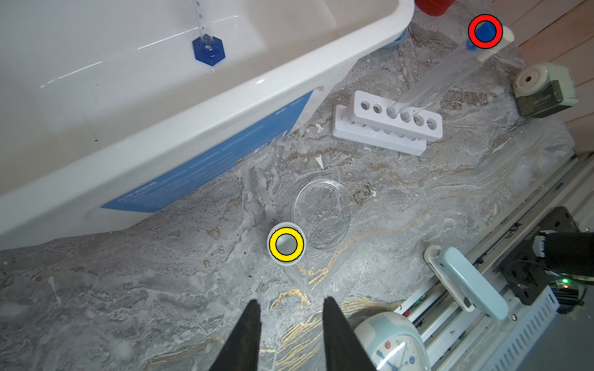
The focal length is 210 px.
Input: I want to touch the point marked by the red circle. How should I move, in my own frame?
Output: Right: 6.7 in; up: 4.8 in; forward: 6.1 in.
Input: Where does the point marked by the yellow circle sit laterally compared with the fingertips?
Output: Left: 0.1 in.
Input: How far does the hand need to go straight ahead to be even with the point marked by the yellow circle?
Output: 5.7 in.
